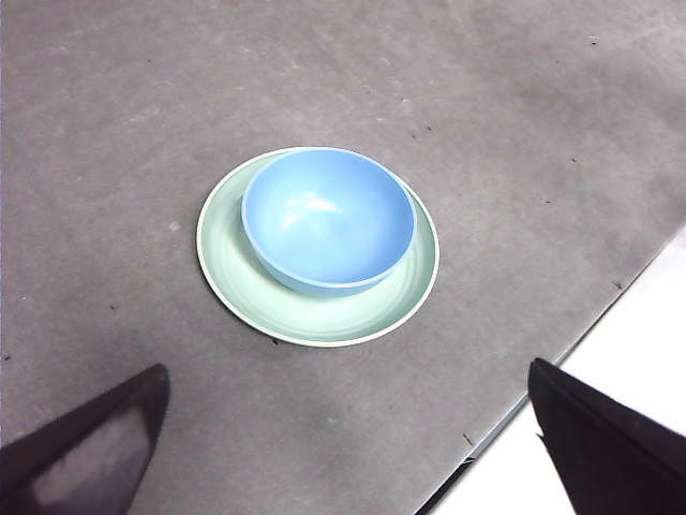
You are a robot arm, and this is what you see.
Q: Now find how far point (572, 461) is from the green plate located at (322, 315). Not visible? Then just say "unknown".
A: Around 11.5 inches.
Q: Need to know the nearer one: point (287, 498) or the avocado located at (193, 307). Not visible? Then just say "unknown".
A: unknown
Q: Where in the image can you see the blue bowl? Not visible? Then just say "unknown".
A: (329, 219)
